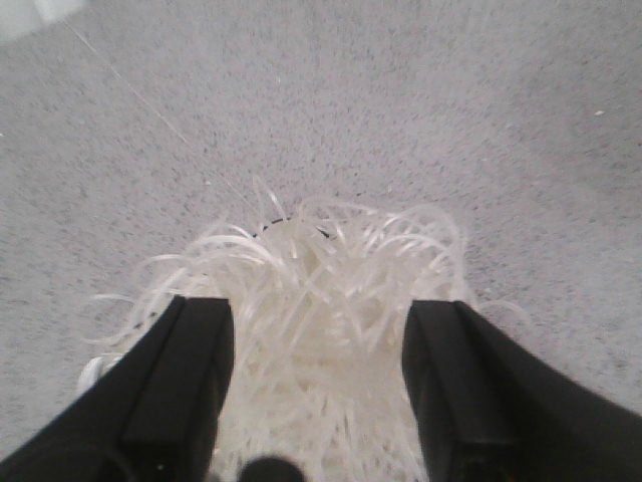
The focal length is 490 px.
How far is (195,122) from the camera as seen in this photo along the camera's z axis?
14.52 inches

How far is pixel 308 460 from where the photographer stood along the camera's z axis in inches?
7.36

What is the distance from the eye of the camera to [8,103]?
38.2cm

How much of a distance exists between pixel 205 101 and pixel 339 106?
0.341ft

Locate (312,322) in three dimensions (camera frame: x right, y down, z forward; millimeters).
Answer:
(-4, 44, 208)

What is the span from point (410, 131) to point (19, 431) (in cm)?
29.9

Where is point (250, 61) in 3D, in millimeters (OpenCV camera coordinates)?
(-59, -129, 406)

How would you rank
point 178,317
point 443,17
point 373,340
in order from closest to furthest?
point 178,317
point 373,340
point 443,17

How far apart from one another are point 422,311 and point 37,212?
0.300m

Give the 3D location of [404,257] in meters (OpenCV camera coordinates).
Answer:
(0.040, 0.019, 0.240)

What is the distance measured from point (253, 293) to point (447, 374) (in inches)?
5.38

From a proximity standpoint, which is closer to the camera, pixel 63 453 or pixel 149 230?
pixel 63 453

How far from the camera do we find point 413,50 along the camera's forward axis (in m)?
0.411

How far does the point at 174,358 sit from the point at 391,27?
39.9 cm

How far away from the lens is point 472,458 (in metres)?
0.076

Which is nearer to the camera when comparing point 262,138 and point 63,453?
point 63,453

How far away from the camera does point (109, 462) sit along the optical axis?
66mm

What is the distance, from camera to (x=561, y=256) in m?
0.302

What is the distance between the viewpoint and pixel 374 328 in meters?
0.209

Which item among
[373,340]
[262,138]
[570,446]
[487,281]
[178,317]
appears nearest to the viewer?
[570,446]

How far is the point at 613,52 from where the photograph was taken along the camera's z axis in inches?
16.04

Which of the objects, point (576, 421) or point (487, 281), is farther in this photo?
point (487, 281)

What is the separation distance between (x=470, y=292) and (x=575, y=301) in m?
0.059
